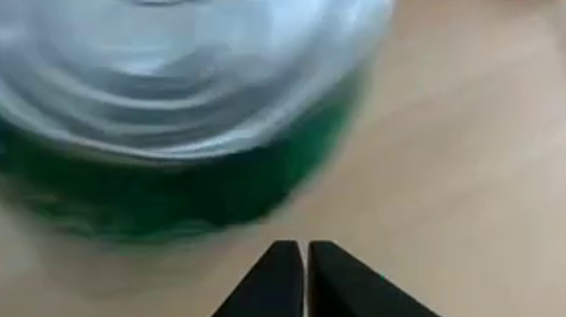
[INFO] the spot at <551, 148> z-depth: 0.242 m
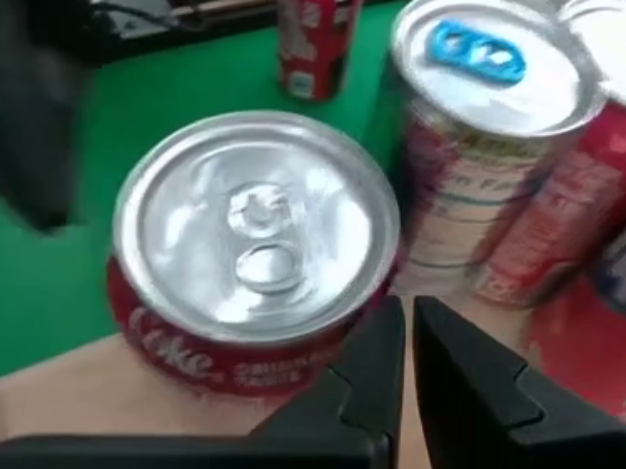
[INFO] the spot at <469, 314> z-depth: 0.235 m
